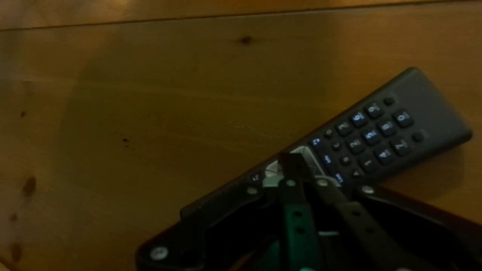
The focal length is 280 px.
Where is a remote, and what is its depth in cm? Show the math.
Pixel: (402, 125)
Edge pixels: (353, 105), (396, 172)
Span in pixels = sqrt((396 - 353)^2 + (172 - 105)^2) = 80 px
Actual span: about 4.6 cm
Distance from the camera = focal length * actual span / span in pixels = 280 * 4.6 / 80 = 16.1 cm
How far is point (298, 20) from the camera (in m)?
0.227
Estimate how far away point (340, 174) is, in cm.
16.4
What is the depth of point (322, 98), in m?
0.205
